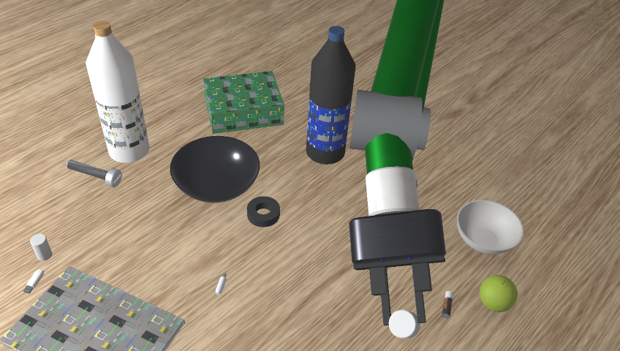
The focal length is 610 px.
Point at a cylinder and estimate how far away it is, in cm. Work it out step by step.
Location: (403, 324)
Edge pixels: (389, 324), (420, 324)
Size in the image = 420 - 389 = 31 px
Actual size ≈ 3.7 cm
Depth = focal length × actual size / size in the image = 610 × 3.7 / 31 = 72.8 cm
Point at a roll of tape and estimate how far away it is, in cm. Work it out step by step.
Location: (263, 218)
Edge pixels: (247, 211), (279, 211)
Size in the image = 279 - 247 = 32 px
Actual size ≈ 6.4 cm
Depth = focal length × actual size / size in the image = 610 × 6.4 / 32 = 122.0 cm
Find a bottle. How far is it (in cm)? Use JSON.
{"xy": [330, 99], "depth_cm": 121.1}
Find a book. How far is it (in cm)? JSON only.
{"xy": [91, 319], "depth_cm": 102.7}
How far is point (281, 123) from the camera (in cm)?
141.9
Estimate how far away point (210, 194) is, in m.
1.25
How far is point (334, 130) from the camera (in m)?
1.27
